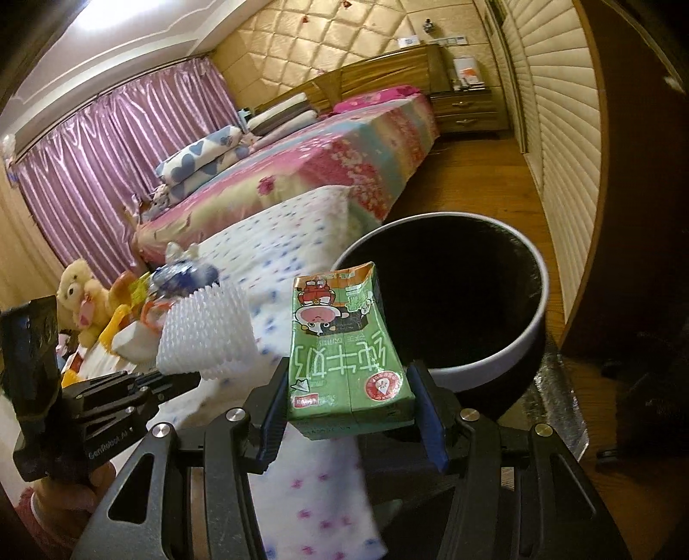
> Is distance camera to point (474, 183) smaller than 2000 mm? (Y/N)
Y
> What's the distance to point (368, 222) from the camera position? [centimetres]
around 48.1 cm
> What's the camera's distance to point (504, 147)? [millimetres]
around 1420 mm
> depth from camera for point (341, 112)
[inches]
around 68.5 in
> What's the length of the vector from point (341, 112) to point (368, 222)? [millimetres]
around 1828 mm
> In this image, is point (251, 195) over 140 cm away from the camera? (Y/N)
N
